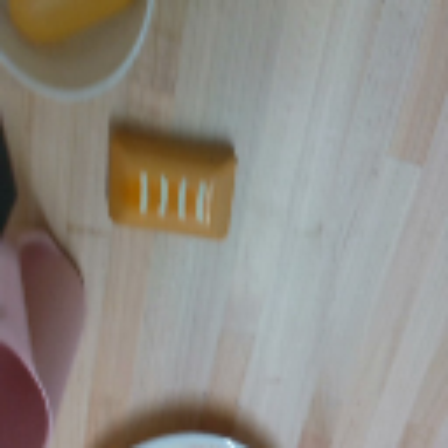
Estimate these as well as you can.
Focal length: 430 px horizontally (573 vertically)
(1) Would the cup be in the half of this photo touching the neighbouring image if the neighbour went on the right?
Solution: no
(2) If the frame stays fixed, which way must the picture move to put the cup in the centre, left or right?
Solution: right
